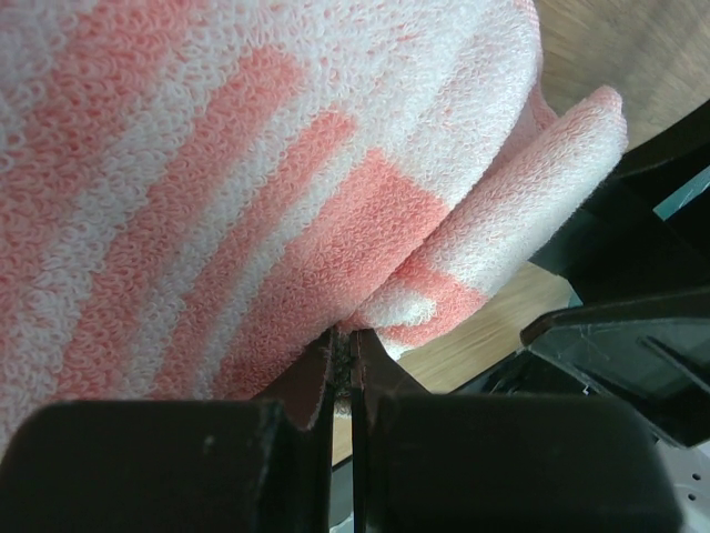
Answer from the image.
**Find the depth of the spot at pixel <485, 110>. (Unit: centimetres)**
around 11.1 centimetres

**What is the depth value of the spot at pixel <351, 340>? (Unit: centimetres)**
around 12.2 centimetres

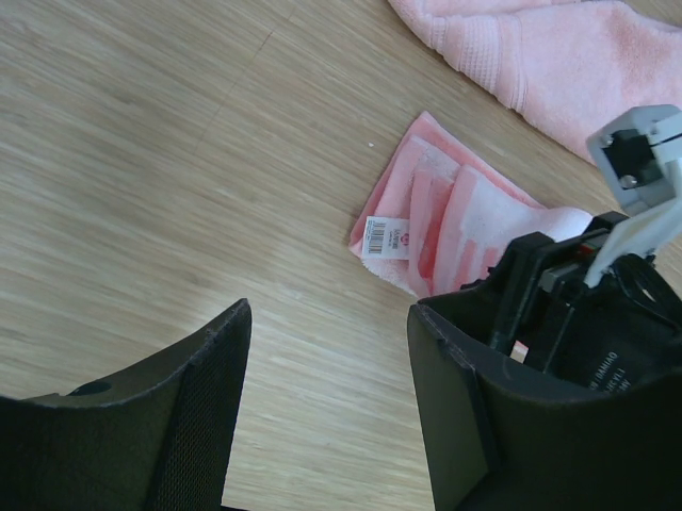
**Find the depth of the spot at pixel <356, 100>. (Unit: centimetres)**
around 31.5 centimetres

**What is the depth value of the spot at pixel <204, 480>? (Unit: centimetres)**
around 9.5 centimetres

